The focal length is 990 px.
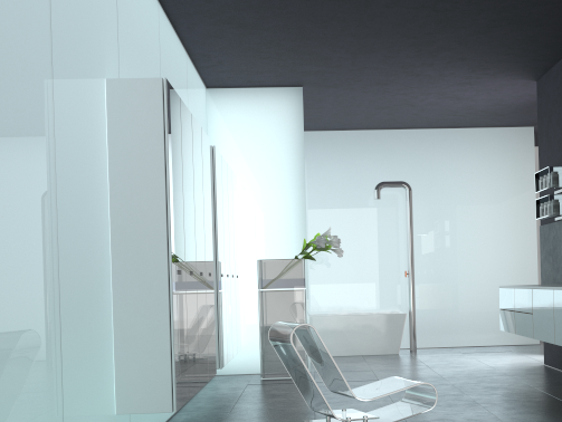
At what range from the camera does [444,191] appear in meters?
16.9

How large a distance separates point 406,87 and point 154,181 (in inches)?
291

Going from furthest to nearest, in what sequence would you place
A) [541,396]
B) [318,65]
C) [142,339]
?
[318,65]
[541,396]
[142,339]

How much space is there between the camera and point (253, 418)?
8.76 metres

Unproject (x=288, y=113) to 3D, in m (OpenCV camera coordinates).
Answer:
(0.11, -1.28, 13.21)

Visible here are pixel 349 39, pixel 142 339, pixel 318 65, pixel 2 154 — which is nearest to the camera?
pixel 2 154

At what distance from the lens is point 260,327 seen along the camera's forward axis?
40.1 feet

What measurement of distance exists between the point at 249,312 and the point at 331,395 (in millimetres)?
2997

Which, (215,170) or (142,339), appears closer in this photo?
(142,339)

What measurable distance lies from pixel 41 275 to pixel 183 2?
4923mm

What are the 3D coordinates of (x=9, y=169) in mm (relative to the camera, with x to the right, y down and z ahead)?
(-1192, -179, 4530)

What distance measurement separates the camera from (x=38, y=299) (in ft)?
16.0

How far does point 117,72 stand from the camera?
23.6 feet

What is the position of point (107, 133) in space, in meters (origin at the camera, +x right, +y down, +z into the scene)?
(-1.13, -0.50, 6.70)

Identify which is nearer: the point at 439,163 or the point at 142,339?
the point at 142,339

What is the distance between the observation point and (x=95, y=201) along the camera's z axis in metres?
6.26

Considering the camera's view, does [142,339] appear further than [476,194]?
No

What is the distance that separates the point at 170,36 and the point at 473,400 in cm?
463

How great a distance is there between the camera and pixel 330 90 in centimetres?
1362

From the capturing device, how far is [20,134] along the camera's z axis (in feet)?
15.5

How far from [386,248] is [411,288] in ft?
3.56

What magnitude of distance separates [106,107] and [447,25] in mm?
4663

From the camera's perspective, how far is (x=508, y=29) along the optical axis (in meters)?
10.4
